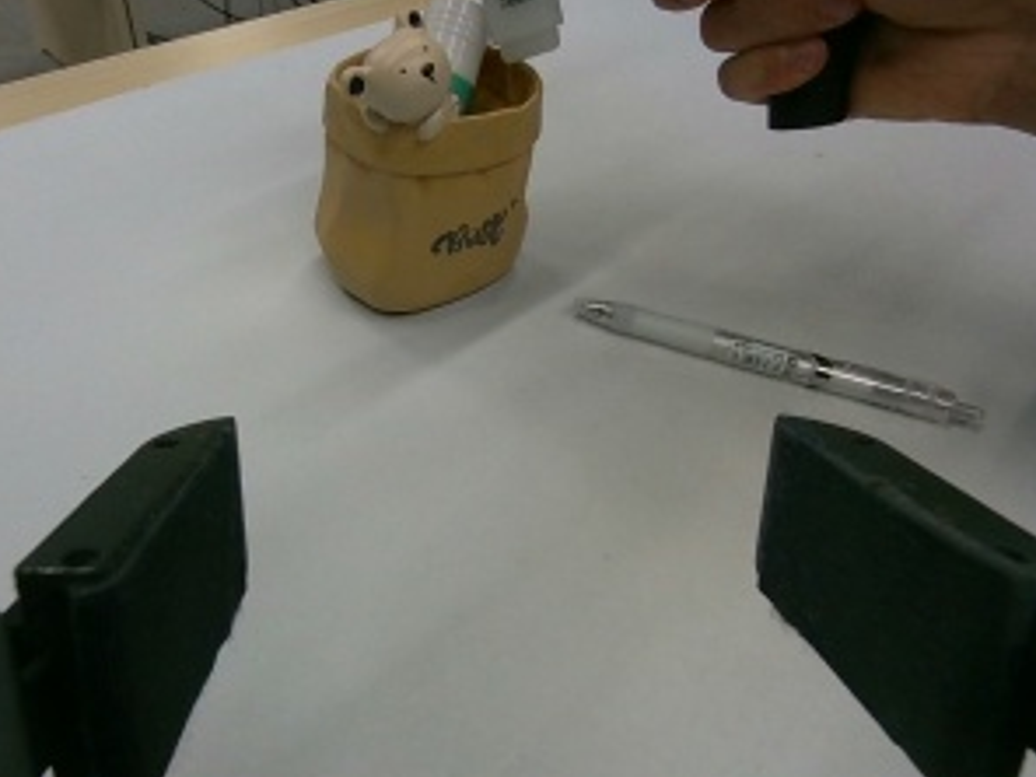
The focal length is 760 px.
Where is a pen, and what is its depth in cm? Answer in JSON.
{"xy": [855, 383], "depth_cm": 27.5}
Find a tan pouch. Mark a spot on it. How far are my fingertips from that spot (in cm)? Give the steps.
Where the fingertips would meet: pixel (508, 460), depth ≈ 11.4 cm
Tan pouch: pixel (421, 208), depth ≈ 26.2 cm
Ahead = object depth - fingertip depth = 26.2 - 11.4 = 14.8 cm
Right of the fingertips ≈ -1.7 cm
Down from the fingertips ≈ -7.7 cm
Total distance = √(ahead² + right² + down²) = √(14.8² + (-1.7)² + (-7.7)²) = 16.8 cm
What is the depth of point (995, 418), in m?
0.28
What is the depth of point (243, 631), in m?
0.20
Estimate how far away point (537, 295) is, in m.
0.31
